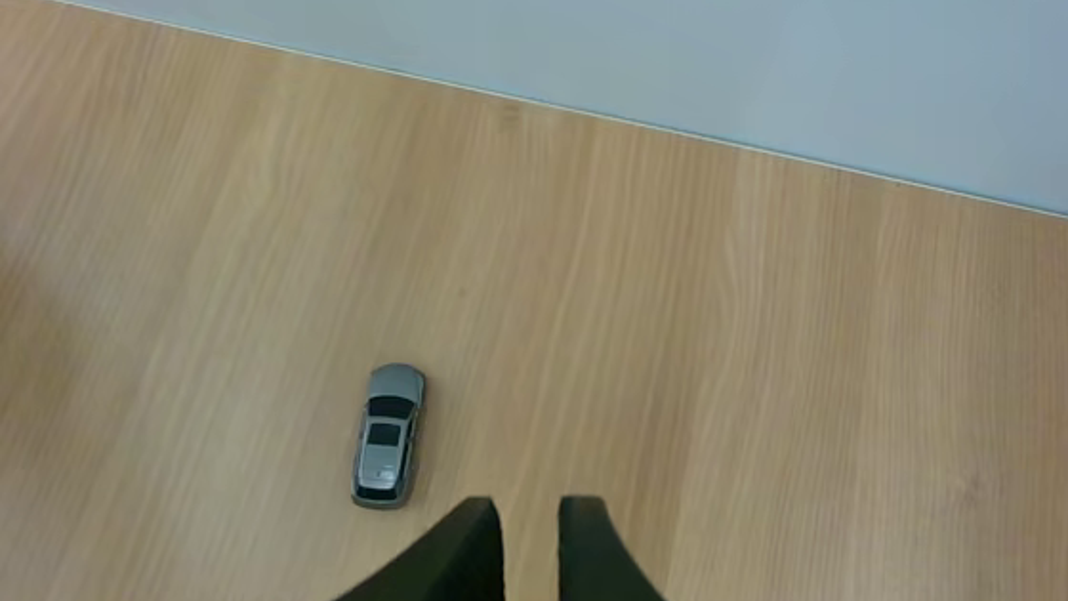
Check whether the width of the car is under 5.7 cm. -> Yes.
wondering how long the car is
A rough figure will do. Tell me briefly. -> That's around 7 cm.
